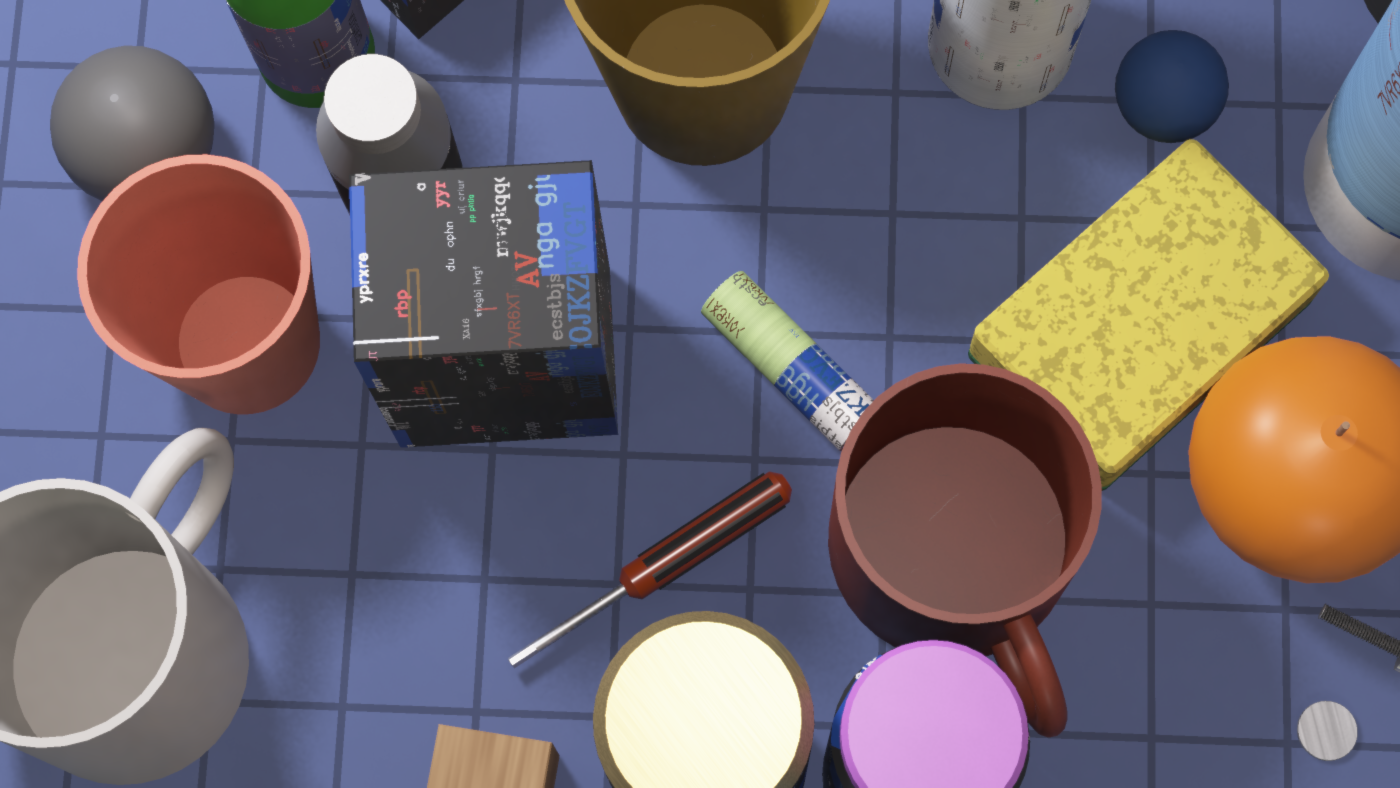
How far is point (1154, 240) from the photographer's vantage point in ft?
3.018

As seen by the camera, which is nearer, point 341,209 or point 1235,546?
point 1235,546

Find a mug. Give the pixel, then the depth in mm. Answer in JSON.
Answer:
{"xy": [967, 519], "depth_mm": 925}

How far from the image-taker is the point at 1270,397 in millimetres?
865

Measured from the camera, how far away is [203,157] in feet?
2.845

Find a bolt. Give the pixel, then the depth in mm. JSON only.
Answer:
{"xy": [1362, 631], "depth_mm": 908}

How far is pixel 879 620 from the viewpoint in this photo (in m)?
0.890

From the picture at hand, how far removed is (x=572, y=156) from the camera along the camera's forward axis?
96.4 centimetres

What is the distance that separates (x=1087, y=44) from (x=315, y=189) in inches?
11.23

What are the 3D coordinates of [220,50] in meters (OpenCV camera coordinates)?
(-0.176, -0.126, 0.977)

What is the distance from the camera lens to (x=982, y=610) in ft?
3.007

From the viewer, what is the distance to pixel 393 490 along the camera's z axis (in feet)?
3.066

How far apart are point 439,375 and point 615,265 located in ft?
0.413

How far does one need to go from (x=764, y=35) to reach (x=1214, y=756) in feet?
0.991

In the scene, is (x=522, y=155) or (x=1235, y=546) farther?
(x=522, y=155)

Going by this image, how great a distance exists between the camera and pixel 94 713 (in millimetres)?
913

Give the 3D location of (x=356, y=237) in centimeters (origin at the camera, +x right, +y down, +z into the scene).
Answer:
(-10.8, -4.9, 83.5)

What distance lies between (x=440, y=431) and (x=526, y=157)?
11.2 cm
